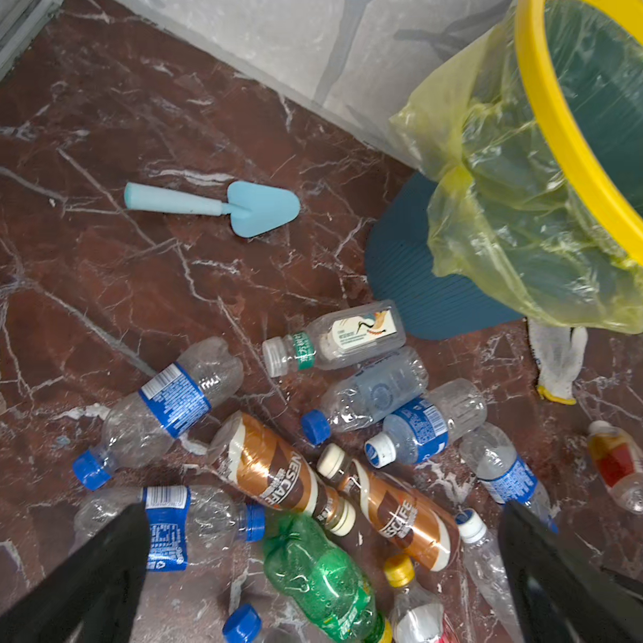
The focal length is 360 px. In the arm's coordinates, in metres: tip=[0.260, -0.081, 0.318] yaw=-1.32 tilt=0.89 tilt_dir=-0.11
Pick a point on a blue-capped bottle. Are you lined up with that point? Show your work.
Blue-capped bottle: pixel (155, 413)
Where the gripper would land if lowered straight down: (196, 478)
Offset right in the image ≈ -0.044 m
Offset up in the image ≈ 0.053 m
Image right, in the arm's axes = (cos(yaw), sin(yaw)) = (cos(-1.32), sin(-1.32)) = (0.248, -0.969)
Image up, in the arm's axes = (-sin(yaw), cos(yaw)) = (0.969, 0.248)
Move = offset right * image right + offset up * image up = -0.044 * (0.248, -0.969) + 0.053 * (0.969, 0.248) = (0.040, 0.056) m
New position = tip + move = (0.260, -0.081) + (0.040, 0.056) = (0.300, -0.025) m
Distance to move = sqrt(0.040^2 + 0.056^2) = 0.069 m
Lined up (within 0.02 m)? 0.069 >= 0.02, so no
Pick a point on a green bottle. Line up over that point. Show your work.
Green bottle: pixel (312, 572)
Where the gripper would land if lowered straight down: (196, 478)
Offset right in the image ≈ 0.102 m
Offset up in the image ≈ -0.074 m
Image right, in the arm's axes = (cos(yaw), sin(yaw)) = (cos(-1.32), sin(-1.32)) = (0.248, -0.969)
Image up, in the arm's axes = (-sin(yaw), cos(yaw)) = (0.969, 0.248)
Move = offset right * image right + offset up * image up = 0.102 * (0.248, -0.969) + (-0.074) * (0.969, 0.248) = (-0.046, -0.117) m
New position = tip + move = (0.260, -0.081) + (-0.046, -0.117) = (0.214, -0.198) m
Distance to move = sqrt((-0.046)^2 + (-0.117)^2) = 0.126 m
Already lined up (within 0.02 m)? 0.126 >= 0.02, so no
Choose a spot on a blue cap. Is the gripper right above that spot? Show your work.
Blue cap: pixel (245, 619)
Where the gripper would land if lowered straight down: (196, 478)
Offset right in the image ≈ 0.046 m
Offset up in the image ≈ -0.105 m
Image right, in the arm's axes = (cos(yaw), sin(yaw)) = (cos(-1.32), sin(-1.32)) = (0.248, -0.969)
Image up, in the arm's axes = (-sin(yaw), cos(yaw)) = (0.969, 0.248)
Move = offset right * image right + offset up * image up = 0.046 * (0.248, -0.969) + (-0.105) * (0.969, 0.248) = (-0.090, -0.071) m
New position = tip + move = (0.260, -0.081) + (-0.090, -0.071) = (0.170, -0.152) m
Distance to move = sqrt((-0.090)^2 + (-0.071)^2) = 0.115 m
Lined up (within 0.02 m)? 0.115 >= 0.02, so no
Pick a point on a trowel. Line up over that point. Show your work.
Trowel: pixel (259, 208)
Where the gripper would land if lowered straight down: (196, 478)
Offset right in the image ≈ 0.043 m
Offset up in the image ≈ 0.296 m
Image right, in the arm's axes = (cos(yaw), sin(yaw)) = (cos(-1.32), sin(-1.32)) = (0.248, -0.969)
Image up, in the arm's axes = (-sin(yaw), cos(yaw)) = (0.969, 0.248)
Move = offset right * image right + offset up * image up = 0.043 * (0.248, -0.969) + 0.296 * (0.969, 0.248) = (0.297, 0.032) m
New position = tip + move = (0.260, -0.081) + (0.297, 0.032) = (0.557, -0.049) m
Distance to move = sqrt(0.297^2 + 0.032^2) = 0.299 m
Already lined up (within 0.02 m)? 0.299 >= 0.02, so no
